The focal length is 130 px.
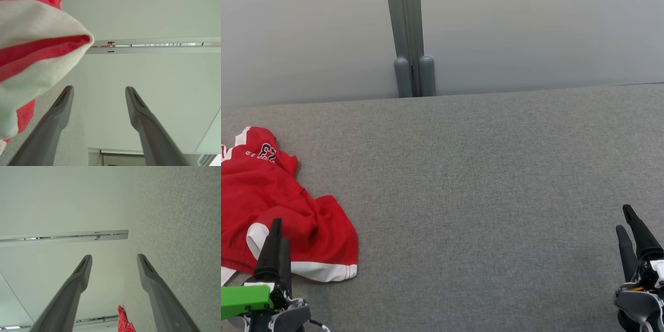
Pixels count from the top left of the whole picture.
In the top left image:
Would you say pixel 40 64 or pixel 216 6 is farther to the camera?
pixel 216 6

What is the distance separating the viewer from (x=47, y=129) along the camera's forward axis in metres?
0.064

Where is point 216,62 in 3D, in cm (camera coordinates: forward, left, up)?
(75.7, -57.8, 11.1)

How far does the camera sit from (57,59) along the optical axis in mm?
72

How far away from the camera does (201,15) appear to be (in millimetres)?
633

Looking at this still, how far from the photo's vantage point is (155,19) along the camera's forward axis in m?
0.648

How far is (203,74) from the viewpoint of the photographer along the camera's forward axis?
799mm

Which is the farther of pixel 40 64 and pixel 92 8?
pixel 92 8

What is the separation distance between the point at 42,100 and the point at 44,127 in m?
0.176

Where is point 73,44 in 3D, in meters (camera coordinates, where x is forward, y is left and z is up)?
(0.077, 0.022, 0.023)

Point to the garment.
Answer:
(5,63)

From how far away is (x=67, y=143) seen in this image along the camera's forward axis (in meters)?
0.343

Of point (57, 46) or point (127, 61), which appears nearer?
point (57, 46)

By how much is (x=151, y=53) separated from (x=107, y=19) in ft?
0.966

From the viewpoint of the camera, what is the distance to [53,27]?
7.7 centimetres

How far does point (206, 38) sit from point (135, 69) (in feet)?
1.234

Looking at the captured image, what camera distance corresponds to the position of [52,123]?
0.220 feet

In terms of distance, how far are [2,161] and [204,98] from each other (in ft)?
3.425
